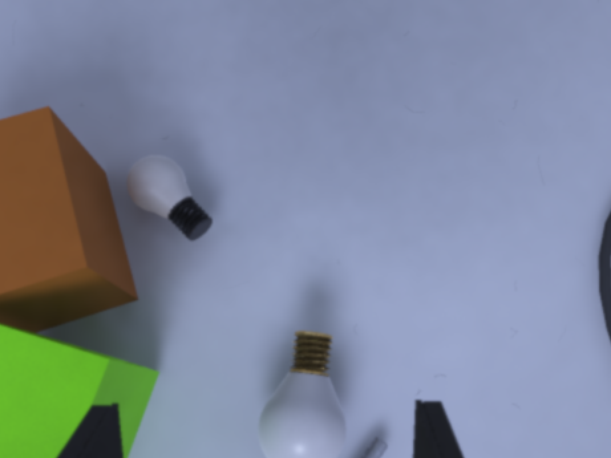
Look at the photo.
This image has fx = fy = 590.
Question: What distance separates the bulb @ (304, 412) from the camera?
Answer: 186 mm

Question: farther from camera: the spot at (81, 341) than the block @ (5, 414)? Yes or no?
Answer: yes

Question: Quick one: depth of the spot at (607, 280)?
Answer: 221 mm

